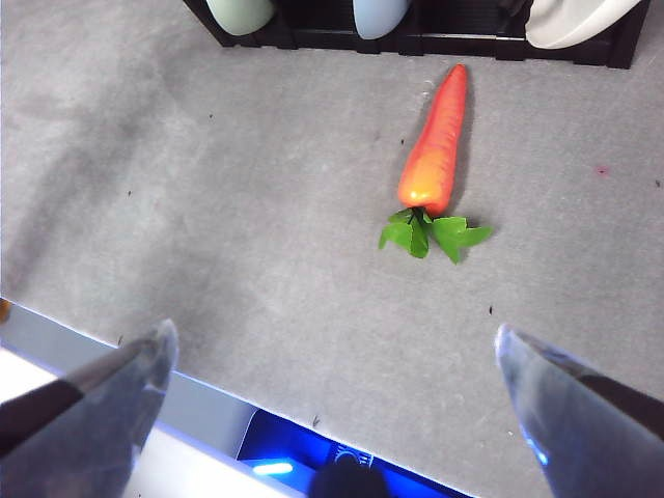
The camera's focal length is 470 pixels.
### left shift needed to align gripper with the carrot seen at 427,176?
No.

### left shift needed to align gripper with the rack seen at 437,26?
No.

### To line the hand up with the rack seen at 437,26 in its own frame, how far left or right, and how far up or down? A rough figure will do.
9 centimetres to the right, 10 centimetres up.

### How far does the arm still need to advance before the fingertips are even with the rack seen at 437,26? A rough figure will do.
34 centimetres.

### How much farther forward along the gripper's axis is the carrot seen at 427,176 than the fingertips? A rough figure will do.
24 centimetres.

